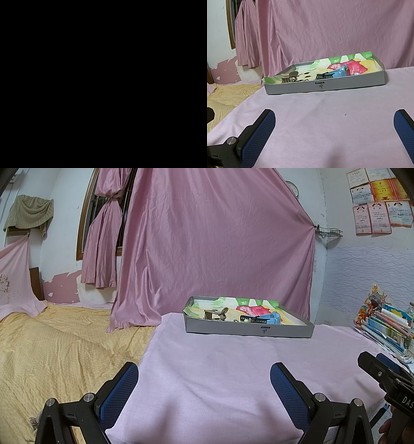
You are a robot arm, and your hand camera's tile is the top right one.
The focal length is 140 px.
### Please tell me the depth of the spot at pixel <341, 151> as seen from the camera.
Roughly 17.1 cm

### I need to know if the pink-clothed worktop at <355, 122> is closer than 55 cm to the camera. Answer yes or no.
Yes

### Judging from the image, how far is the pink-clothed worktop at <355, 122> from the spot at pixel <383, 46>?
Roughly 100.0 cm

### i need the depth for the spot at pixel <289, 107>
Roughly 32.4 cm

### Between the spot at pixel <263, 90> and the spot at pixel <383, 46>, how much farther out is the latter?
Roughly 52.5 cm

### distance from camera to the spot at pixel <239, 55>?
Roughly 168.4 cm

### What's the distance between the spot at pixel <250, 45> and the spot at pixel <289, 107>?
Roughly 146.1 cm

